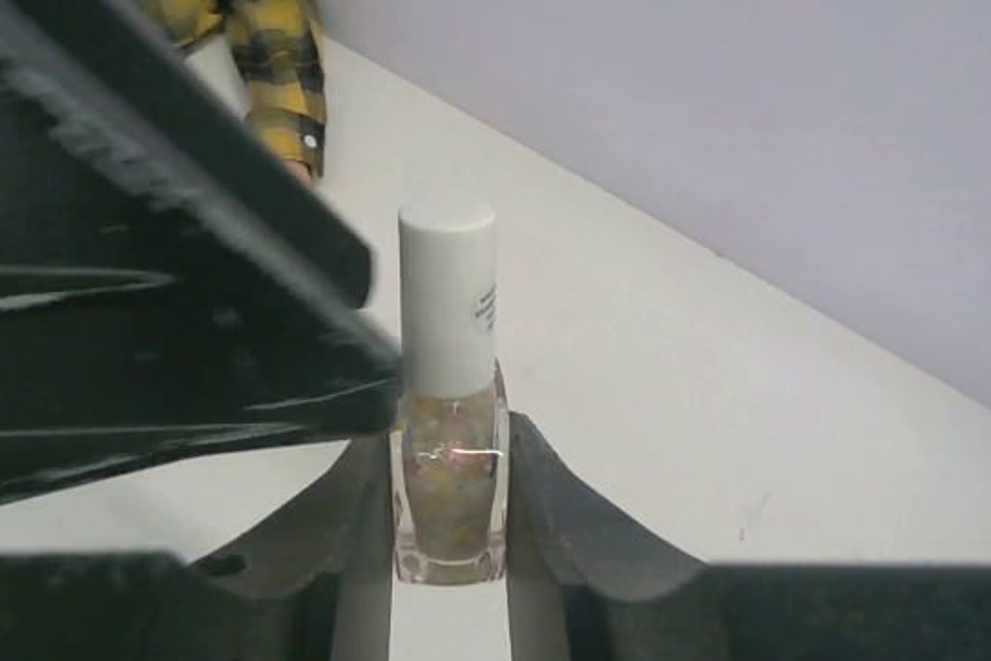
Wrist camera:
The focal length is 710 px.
How long is the white cap at (446,234) in actual size?
Answer:
Probably 0.033 metres.
need width of the white cap at (446,234)
Answer:
Maybe 0.015 metres.
How much distance lies between the bottle at (449,437) and the white cap at (446,234), point to point?
Answer:
Looks like 0.034 metres.
i need the depth for the bottle at (449,437)
Answer:
Maybe 0.120 metres.
please estimate depth for the white cap at (446,234)
Answer:
That's 0.109 metres.
